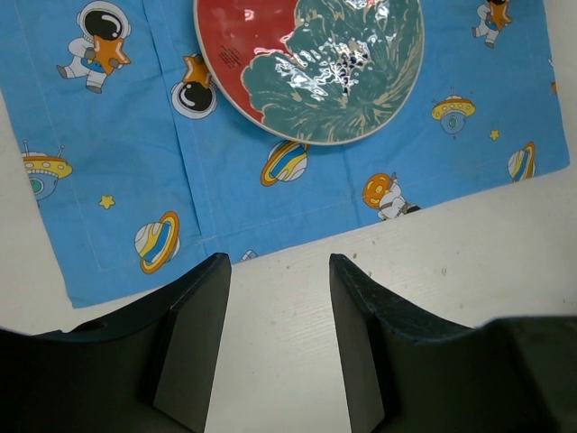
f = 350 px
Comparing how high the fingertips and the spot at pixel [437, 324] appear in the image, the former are higher.
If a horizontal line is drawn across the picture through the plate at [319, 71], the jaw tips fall below it.
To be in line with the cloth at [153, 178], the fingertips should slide 114mm left.
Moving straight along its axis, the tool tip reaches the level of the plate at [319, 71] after 239mm.
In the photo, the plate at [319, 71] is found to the right of the gripper.
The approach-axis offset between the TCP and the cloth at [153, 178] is 143mm.
